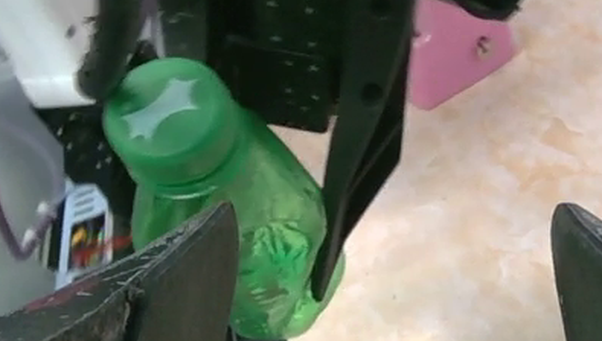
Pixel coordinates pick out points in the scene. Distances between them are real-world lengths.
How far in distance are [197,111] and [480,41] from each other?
0.430 m

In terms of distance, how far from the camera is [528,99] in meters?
0.535

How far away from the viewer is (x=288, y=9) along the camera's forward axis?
244 millimetres

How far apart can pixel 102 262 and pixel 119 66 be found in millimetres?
423

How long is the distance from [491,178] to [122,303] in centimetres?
43.5

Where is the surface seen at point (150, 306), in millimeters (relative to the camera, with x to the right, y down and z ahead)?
(-21, 19, 100)

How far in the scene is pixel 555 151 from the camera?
492 mm

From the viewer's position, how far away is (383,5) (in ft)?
0.709

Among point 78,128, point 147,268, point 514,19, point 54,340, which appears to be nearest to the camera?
point 54,340

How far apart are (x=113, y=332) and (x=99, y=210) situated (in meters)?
0.525

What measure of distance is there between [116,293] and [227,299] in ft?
0.153

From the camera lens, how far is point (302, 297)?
0.797 ft

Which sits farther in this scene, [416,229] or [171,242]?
[416,229]

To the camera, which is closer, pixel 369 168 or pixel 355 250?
pixel 369 168

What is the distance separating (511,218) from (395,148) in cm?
22.0

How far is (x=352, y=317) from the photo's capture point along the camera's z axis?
1.507ft

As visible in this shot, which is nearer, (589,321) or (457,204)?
(589,321)

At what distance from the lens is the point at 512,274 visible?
1.441 ft

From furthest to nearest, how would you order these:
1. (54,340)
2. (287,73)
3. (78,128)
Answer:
(78,128), (287,73), (54,340)

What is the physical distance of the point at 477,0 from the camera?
30.5 cm

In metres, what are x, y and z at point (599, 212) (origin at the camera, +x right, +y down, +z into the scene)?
(0.213, 0.031, 0.447)

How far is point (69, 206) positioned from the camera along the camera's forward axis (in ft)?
2.001

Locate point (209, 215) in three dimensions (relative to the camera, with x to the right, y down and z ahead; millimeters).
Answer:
(-17, 9, 136)
